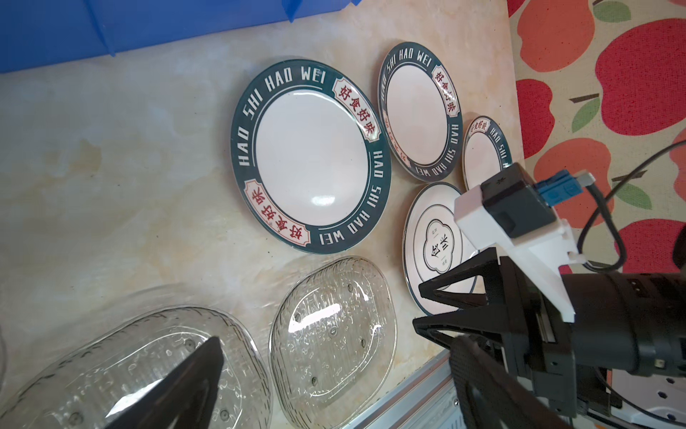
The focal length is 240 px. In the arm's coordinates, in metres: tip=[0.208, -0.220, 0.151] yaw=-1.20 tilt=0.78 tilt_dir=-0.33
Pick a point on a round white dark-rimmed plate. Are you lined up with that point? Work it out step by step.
Round white dark-rimmed plate: pixel (311, 157)
Where the gripper would land if it went straight down: (248, 286)
Error right in the image ≈ 0.057 m
Error up in the image ≈ 0.118 m
Image right, in the arm's axes = (cos(yaw), sin(yaw)) = (cos(-1.20), sin(-1.20)) = (0.362, -0.932)
Image up, in the arm's axes = (-sin(yaw), cos(yaw)) = (0.932, 0.362)
Move = error right * image right + error up * image up = 0.057 * (0.362, -0.932) + 0.118 * (0.932, 0.362) = (0.131, -0.010) m
Target = tip + move = (0.208, -0.220) + (0.131, -0.010) = (0.339, -0.230) m
Length of the move = sqrt(0.131^2 + (-0.010)^2) = 0.131 m
Lined up (within 0.02 m)? 0.131 >= 0.02, so no
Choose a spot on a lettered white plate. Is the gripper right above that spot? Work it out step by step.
Lettered white plate: pixel (437, 247)
Where the gripper would land if it went straight down: (248, 286)
Error right in the image ≈ 0.265 m
Error up in the image ≈ 0.026 m
Image right, in the arm's axes = (cos(yaw), sin(yaw)) = (cos(-1.20), sin(-1.20)) = (0.362, -0.932)
Image up, in the arm's axes = (-sin(yaw), cos(yaw)) = (0.932, 0.362)
Move = error right * image right + error up * image up = 0.265 * (0.362, -0.932) + 0.026 * (0.932, 0.362) = (0.120, -0.238) m
Target = tip + move = (0.208, -0.220) + (0.120, -0.238) = (0.328, -0.458) m
Length of the move = sqrt(0.120^2 + (-0.238)^2) = 0.267 m
Lined up (within 0.02 m)? 0.267 >= 0.02, so no
